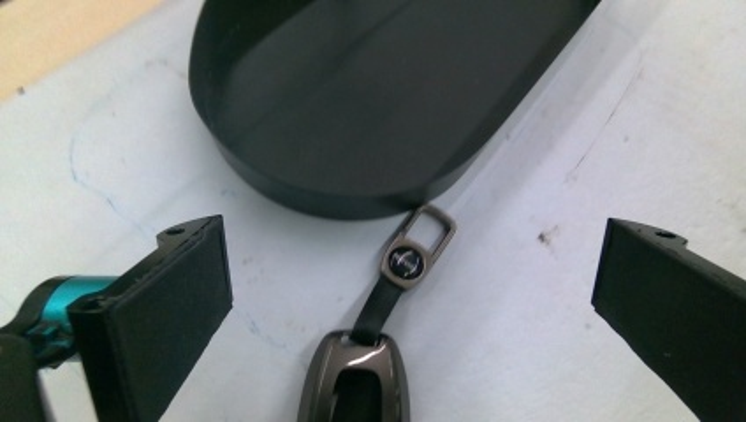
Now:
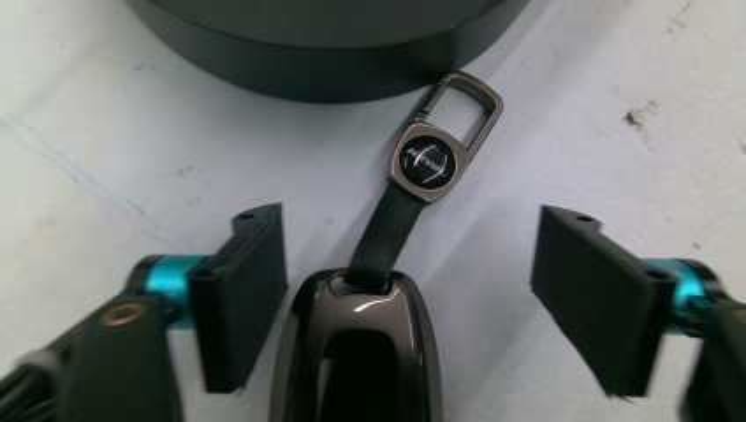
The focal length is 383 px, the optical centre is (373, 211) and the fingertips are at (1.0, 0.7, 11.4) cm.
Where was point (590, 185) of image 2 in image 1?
[515, 281]
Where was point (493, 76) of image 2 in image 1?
[451, 206]
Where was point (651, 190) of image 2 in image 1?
[557, 286]
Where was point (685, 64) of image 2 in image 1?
[577, 203]
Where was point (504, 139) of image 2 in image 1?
[457, 248]
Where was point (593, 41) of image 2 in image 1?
[517, 186]
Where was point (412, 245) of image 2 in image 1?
[395, 317]
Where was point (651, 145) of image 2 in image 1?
[556, 255]
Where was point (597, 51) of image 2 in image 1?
[519, 192]
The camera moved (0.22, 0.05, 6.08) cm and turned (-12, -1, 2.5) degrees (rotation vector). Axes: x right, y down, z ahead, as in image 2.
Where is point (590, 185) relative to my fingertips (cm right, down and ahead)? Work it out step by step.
Match in image 1: (515, 281)
Lens distortion: small
Corrected for the turn = (515, 281) rotated by (12, 1, -2.5) degrees = (522, 194)
Disparity in x = 522 − 590 = -68 px
Pixels from centre = 522 − 373 = 149 px
Depth = (focal length × move right − pixels from centre × move ahead) / disparity = (383 × 0.22 − 149 × 6.08) / (-68) = (84.26 − 905.92) / (-68) = -821.66 / (-68) = 12.1 cm
Right of the camera = (x − centre x) × depth / focal length = (590 − 373) × 12.1 / 383 = 6.9 cm
Down from the camera = (y − centre y) × depth / focal length = (185 − 211) × 12.1 / 383 = -0.8 cm
From the fingertips = (right, down, depth) − fingertips = (6.9, -0.8, 12.1) − (1.0, 0.7, 11.4) = (5.9, -1.5, 0.7) cm
Is that point where the fingertips would close? no
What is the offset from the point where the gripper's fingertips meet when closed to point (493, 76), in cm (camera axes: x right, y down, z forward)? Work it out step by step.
Match in image 1: (451, 206)
Lens distortion: small
Corrected for the turn = (451, 206) rotated by (12, 1, -2.5) degrees = (458, 120)
Disparity in y = 120 − 76 = 44 px
Pixels from centre = 120 − 211 = -91 px
Depth = (focal length × move down − pixels from centre × move ahead) / disparity = (383 × 0.05 − (-91) × 6.08) / 44 = (19.15 − (-553.28)) / 44 = 572.43 / 44 = 13.0 cm
Right of the camera = (x − centre x) × depth / focal length = (493 − 373) × 13.0 / 383 = 4.1 cm
Down from the camera = (y − centre y) × depth / focal length = (76 − 211) × 13.0 / 383 = -4.6 cm
From the fingertips = (right, down, depth) − fingertips = (4.1, -4.6, 13.0) − (1.0, 0.7, 11.4) = (3.1, -5.3, 1.6) cm
Is that point where the fingertips would close? no
